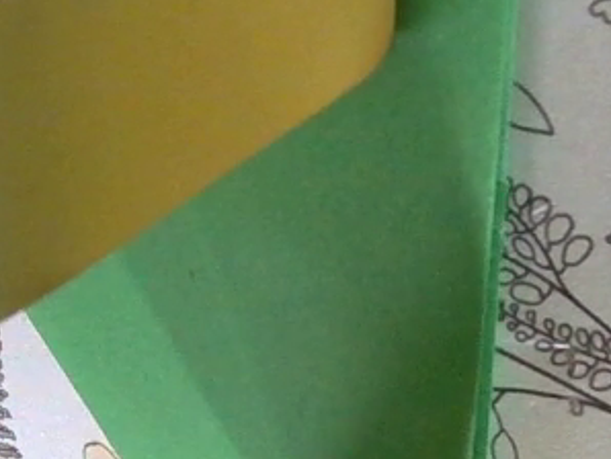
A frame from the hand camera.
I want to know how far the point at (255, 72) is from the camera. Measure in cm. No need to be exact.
5 cm
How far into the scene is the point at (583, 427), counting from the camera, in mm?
70 mm
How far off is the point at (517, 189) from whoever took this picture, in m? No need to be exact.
0.07 m
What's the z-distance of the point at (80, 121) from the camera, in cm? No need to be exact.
4 cm
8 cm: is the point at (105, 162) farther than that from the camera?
nope
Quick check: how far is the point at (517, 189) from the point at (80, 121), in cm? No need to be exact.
4 cm
